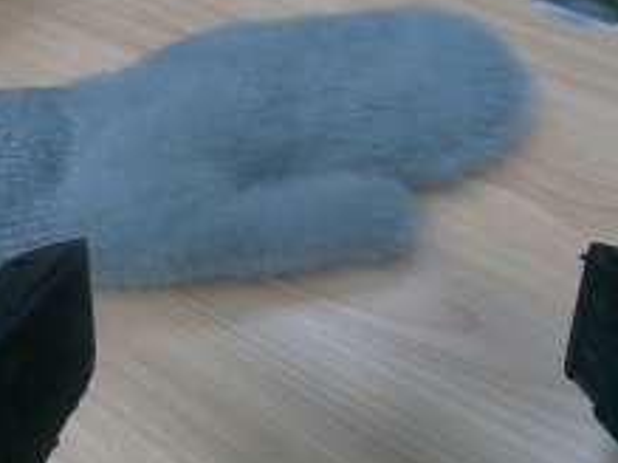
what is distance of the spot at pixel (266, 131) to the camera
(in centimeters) 20.1 cm
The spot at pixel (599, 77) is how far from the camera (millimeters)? 245 mm
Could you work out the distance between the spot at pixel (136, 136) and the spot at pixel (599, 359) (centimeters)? 15.8 cm
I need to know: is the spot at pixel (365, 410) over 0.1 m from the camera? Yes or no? Yes
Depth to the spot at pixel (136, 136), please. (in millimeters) 203 mm
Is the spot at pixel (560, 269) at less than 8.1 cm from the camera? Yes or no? No
